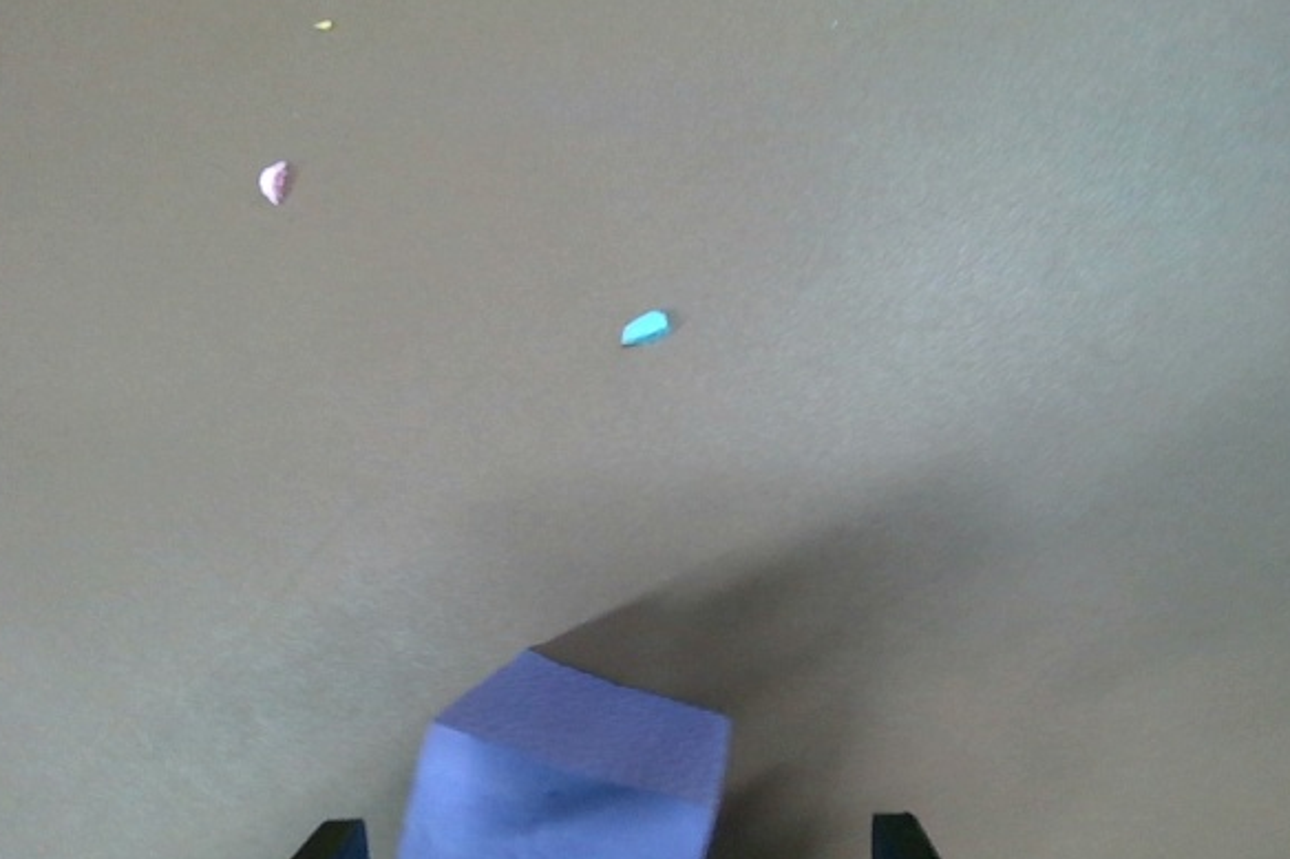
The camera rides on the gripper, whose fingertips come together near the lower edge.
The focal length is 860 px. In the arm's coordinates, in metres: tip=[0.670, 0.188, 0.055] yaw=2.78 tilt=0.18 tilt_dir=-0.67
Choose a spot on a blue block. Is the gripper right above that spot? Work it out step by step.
Blue block: at (568, 787)
Going straight down, the gripper lands at: (623, 823)
Offset right in the picture ≈ -0.011 m
Offset up in the picture ≈ 0.007 m
Picture right, in the arm's axes = (cos(yaw), sin(yaw)) = (cos(2.78), sin(2.78)) = (-0.935, 0.354)
Picture up, in the arm's axes = (-sin(yaw), cos(yaw)) = (-0.354, -0.935)
Move = offset right × picture right + offset up × picture up = -0.011 × (-0.935, 0.354) + 0.007 × (-0.354, -0.935) = (0.008, -0.010) m
Goal = tip + move = (0.670, 0.188) + (0.008, -0.010) = (0.678, 0.178) m
Distance to move = √(0.008² + (-0.010)²) = 0.013 m
Lined up (within 0.02 m)? 0.013 < 0.02, so yes
